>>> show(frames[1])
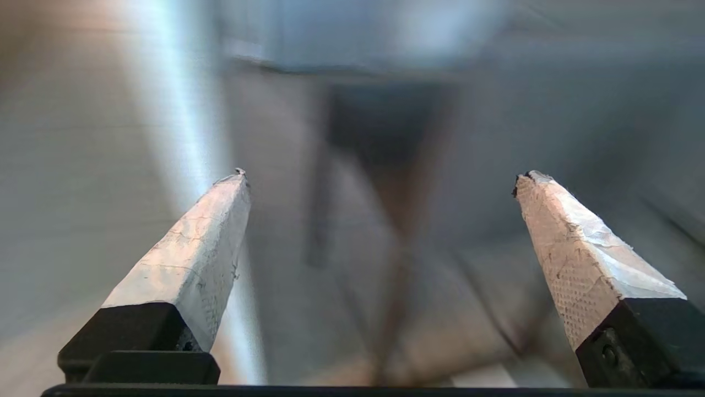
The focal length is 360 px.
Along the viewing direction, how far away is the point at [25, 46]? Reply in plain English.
1.6 m from the camera.
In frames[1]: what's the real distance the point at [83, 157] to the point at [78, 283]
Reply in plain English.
About 0.6 m.
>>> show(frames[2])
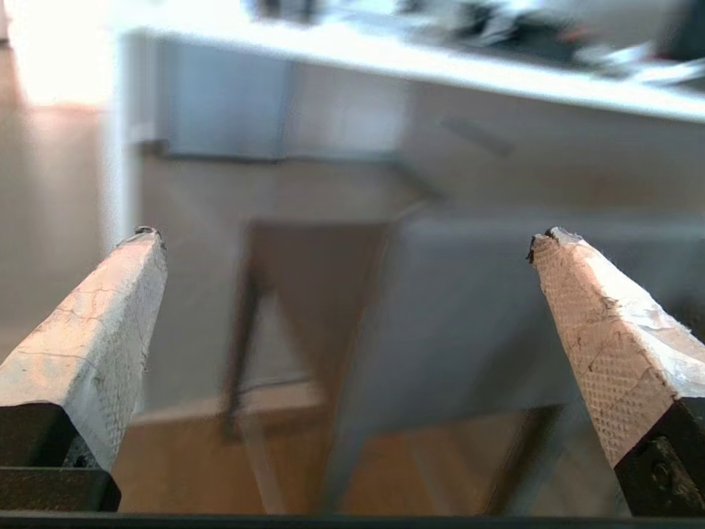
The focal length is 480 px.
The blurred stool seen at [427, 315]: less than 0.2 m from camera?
nope
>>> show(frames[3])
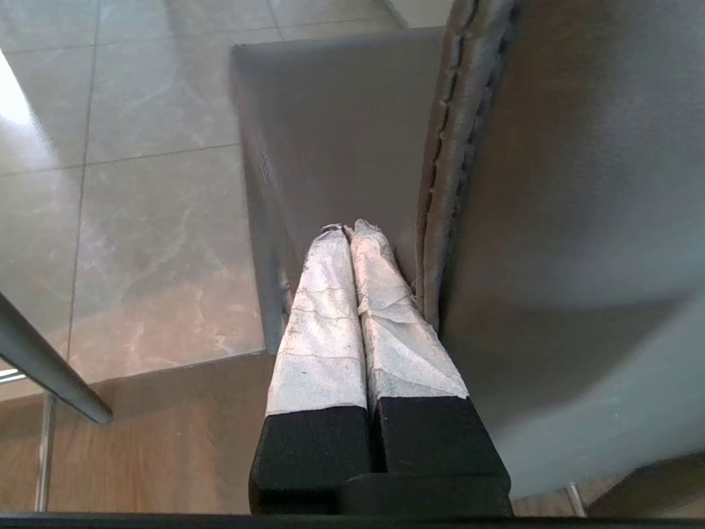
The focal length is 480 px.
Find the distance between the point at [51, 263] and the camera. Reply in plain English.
About 0.8 m.
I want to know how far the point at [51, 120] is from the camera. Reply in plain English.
It's roughly 1.0 m from the lens.
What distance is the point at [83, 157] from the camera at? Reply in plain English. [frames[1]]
Roughly 1.3 m.
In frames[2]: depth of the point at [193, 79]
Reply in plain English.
About 2.2 m from the camera.
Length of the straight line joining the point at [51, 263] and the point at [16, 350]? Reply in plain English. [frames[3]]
Around 0.4 m.
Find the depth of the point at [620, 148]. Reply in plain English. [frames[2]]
Approximately 1.6 m.
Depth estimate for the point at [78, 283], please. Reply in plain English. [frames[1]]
Its depth is about 0.9 m.
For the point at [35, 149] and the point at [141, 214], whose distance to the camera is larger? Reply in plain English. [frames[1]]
My answer is the point at [35, 149].
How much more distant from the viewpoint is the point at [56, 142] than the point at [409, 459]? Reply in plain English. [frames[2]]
Depth difference is 1.0 m.
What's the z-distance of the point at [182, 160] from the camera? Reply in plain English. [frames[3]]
Roughly 1.0 m.
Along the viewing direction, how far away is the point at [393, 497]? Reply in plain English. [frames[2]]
Close to 1.0 m.
